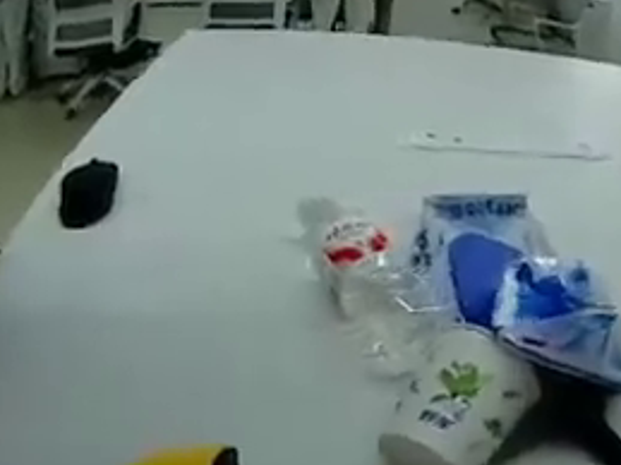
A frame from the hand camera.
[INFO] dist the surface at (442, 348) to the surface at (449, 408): 4.1 cm.
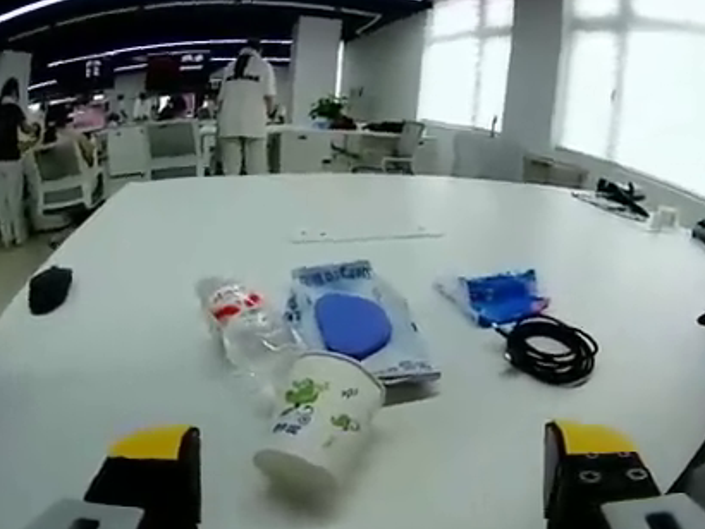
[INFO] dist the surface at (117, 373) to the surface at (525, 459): 35.8 cm.
